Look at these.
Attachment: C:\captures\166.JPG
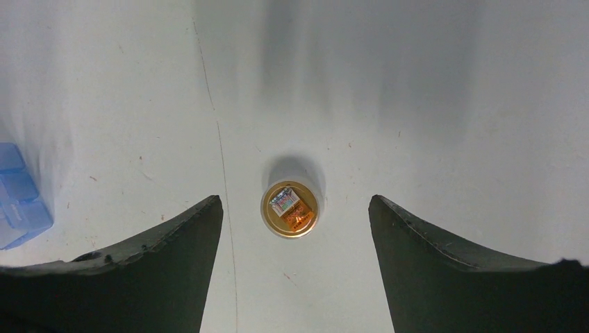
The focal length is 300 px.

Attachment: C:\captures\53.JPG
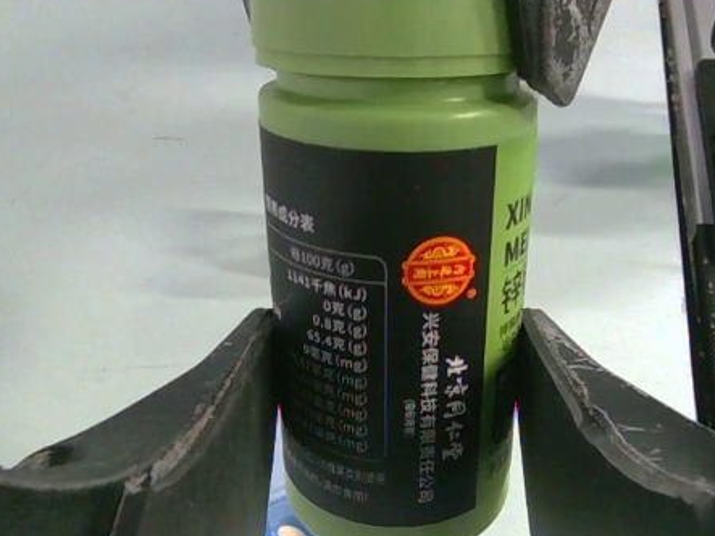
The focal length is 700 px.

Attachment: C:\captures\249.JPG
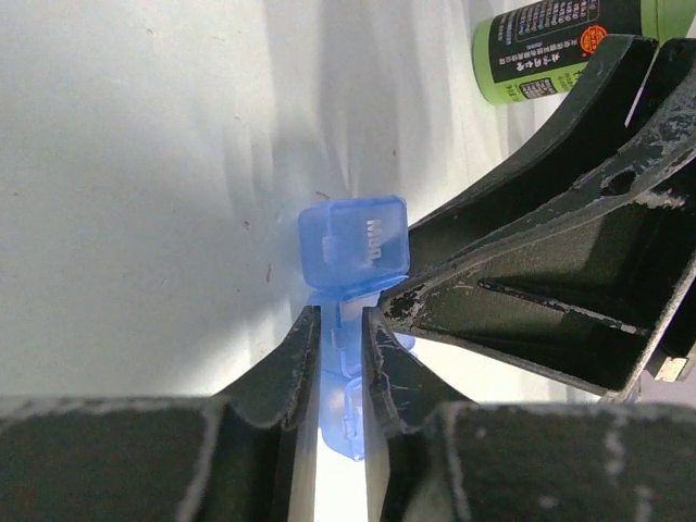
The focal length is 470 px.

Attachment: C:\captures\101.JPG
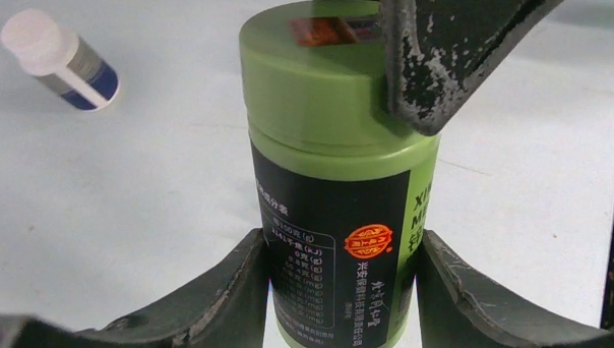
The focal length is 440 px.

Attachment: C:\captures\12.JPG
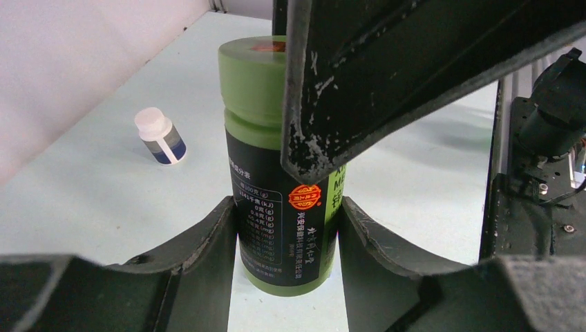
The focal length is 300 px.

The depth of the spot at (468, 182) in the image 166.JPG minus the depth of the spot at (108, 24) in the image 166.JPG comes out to -5.2 cm.
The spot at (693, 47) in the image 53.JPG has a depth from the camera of 55.2 cm.
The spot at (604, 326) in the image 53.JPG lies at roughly 41.2 cm from the camera.
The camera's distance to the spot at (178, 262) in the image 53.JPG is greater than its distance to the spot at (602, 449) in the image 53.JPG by 40.4 cm.
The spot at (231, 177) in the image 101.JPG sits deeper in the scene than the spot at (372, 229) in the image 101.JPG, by 27.0 cm.
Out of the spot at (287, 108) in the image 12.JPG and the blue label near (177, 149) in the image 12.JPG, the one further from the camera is the blue label near (177, 149) in the image 12.JPG.
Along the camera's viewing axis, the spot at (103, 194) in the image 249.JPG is 11.1 cm out.
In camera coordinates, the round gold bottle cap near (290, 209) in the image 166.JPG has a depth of 18.9 cm.
